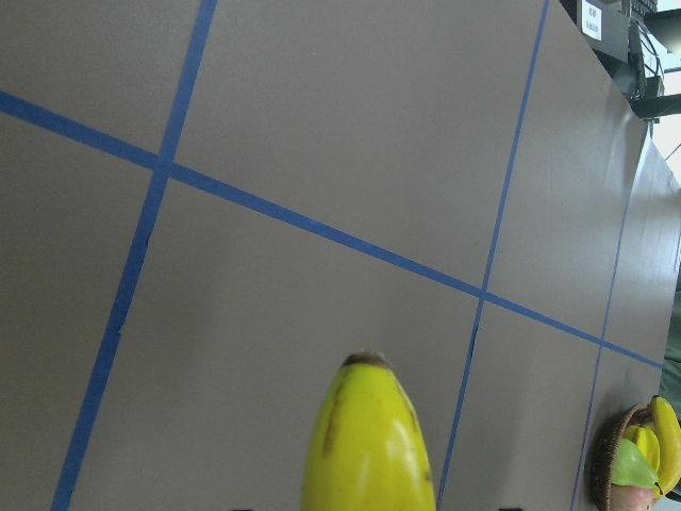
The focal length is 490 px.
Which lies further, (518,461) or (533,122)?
(518,461)

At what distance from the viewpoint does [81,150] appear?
277 mm

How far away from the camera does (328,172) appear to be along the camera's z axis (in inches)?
15.73

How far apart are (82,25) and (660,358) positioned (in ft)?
4.023

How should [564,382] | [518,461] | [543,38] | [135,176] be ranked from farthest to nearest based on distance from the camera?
[564,382]
[518,461]
[543,38]
[135,176]

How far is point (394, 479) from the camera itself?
0.132 m

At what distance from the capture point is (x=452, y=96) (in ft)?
1.651

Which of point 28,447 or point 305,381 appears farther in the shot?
point 305,381

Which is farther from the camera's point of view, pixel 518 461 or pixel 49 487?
pixel 518 461

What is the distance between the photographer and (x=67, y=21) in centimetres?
26.6

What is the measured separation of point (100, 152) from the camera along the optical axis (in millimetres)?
283

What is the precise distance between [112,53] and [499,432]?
586 millimetres

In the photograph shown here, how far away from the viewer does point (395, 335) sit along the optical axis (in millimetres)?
473

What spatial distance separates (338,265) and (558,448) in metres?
0.553

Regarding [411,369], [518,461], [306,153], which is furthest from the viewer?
[518,461]

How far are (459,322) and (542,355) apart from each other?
0.220 metres

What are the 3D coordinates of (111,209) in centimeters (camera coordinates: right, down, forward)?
(-13.5, -2.8, 29.0)

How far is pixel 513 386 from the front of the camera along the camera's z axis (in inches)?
25.23

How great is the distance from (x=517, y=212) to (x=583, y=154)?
0.205 m

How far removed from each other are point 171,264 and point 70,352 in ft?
0.251

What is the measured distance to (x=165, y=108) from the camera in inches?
12.07

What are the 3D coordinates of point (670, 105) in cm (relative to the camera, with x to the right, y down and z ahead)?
(65.1, -29.9, 96.8)

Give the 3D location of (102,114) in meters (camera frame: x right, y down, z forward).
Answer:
(-0.136, -0.082, 0.282)
